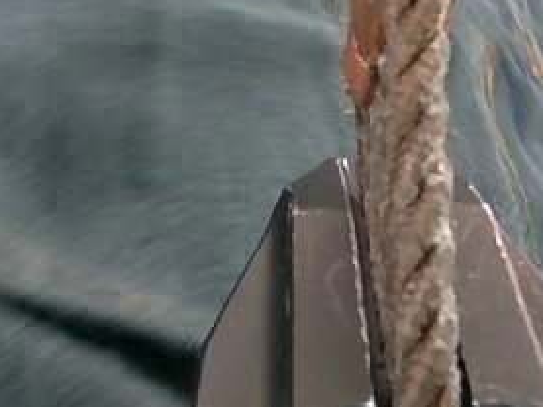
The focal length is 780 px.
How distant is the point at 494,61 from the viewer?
0.742 feet

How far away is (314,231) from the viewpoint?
7.5cm

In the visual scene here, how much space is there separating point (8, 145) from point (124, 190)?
2.1 centimetres

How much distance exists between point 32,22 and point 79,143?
0.082ft

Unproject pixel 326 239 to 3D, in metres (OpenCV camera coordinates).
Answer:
(0.005, 0.003, 0.074)

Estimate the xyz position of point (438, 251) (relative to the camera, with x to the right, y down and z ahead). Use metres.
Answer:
(0.013, 0.004, 0.062)

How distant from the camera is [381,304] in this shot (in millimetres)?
65

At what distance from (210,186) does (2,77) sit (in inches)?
1.66

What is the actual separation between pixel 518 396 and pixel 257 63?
0.394 ft

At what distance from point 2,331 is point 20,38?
0.179 ft

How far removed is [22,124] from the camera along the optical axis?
13.1 cm

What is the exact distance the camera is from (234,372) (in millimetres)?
65

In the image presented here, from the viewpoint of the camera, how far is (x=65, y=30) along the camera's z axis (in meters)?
0.144

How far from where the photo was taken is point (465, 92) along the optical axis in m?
0.209

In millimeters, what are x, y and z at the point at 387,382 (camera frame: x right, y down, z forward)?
(9, 14, 62)

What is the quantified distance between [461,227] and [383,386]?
0.021 m

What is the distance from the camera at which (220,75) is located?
16.1 centimetres

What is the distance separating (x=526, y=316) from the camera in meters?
0.067
